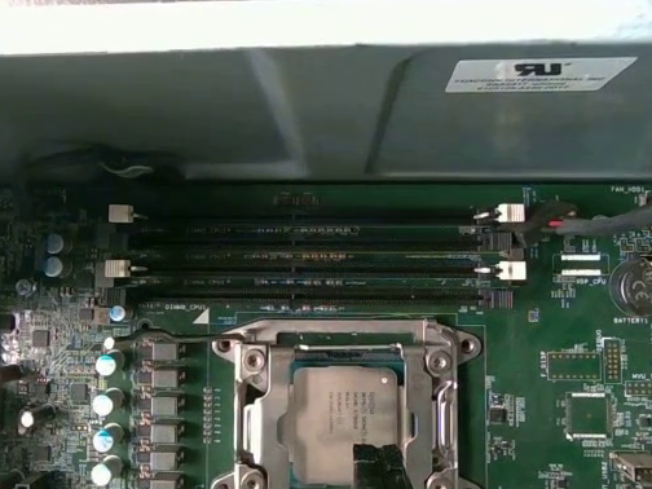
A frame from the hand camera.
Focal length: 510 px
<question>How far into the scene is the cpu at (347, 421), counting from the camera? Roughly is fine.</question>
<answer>~19 cm.</answer>
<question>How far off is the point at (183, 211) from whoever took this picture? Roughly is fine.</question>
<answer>~20 cm.</answer>
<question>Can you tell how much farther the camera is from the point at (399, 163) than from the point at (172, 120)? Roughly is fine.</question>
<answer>~4 cm.</answer>
